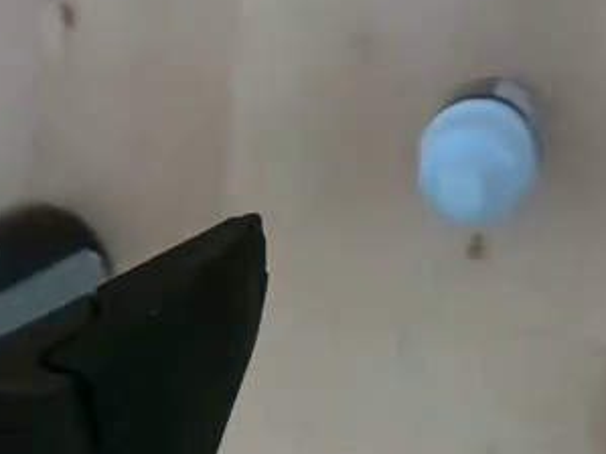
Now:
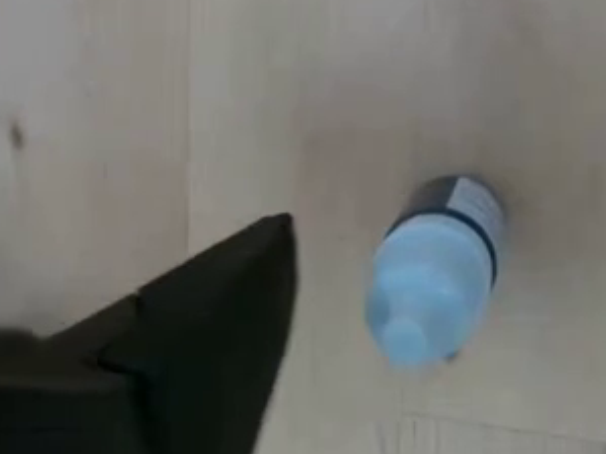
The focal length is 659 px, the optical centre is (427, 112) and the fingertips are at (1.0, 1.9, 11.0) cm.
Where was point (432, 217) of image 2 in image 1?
[480, 102]
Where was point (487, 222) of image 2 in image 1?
[526, 118]
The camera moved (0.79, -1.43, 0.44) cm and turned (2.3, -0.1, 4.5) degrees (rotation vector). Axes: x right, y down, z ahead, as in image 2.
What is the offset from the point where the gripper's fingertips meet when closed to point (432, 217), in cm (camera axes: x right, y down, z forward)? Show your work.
Match in image 1: (480, 102)
Lens distortion: small
With the camera's turn undone = (480, 102) rotated by (-2.3, 0.1, -4.5) degrees = (481, 124)
Disparity in y = 124 - 217 = -93 px
Pixels from centre = 124 - 112 = 12 px
Depth = (focal length * move down - pixels from centre * move ahead) / disparity = (659 * (-1.43) - 12 * 0.44) / (-93) = (-942.37 - 5.28) / (-93) = -947.65 / (-93) = 10.2 cm
Right of the camera = (x - centre x) * depth / focal length = (432 - 427) * 10.2 / 659 = 0.1 cm
Down from the camera = (y - centre y) * depth / focal length = (217 - 112) * 10.2 / 659 = 1.6 cm
Offset = (right, down, depth) - fingertips = (0.1, 1.6, 10.2) - (1.0, 1.9, 11.0) = (-0.9, -0.3, -0.8) cm
Would closing now pinch that exact spot? yes
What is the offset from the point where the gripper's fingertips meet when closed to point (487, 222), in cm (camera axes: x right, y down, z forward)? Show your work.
Match in image 1: (526, 118)
Lens distortion: small
With the camera's turn undone = (526, 118) rotated by (-2.3, 0.1, -4.5) degrees = (528, 137)
Disparity in y = 137 - 222 = -85 px
Pixels from centre = 137 - 112 = 25 px
Depth = (focal length * move down - pixels from centre * move ahead) / disparity = (659 * (-1.43) - 25 * 0.44) / (-85) = (-942.37 - 11) / (-85) = -953.37 / (-85) = 11.2 cm
Right of the camera = (x - centre x) * depth / focal length = (487 - 427) * 11.2 / 659 = 1.0 cm
Down from the camera = (y - centre y) * depth / focal length = (222 - 112) * 11.2 / 659 = 1.9 cm
Offset = (right, down, depth) - fingertips = (1.0, 1.9, 11.2) - (1.0, 1.9, 11.0) = (0.0, 0.0, 0.2) cm
Would closing now pinch that exact spot? yes
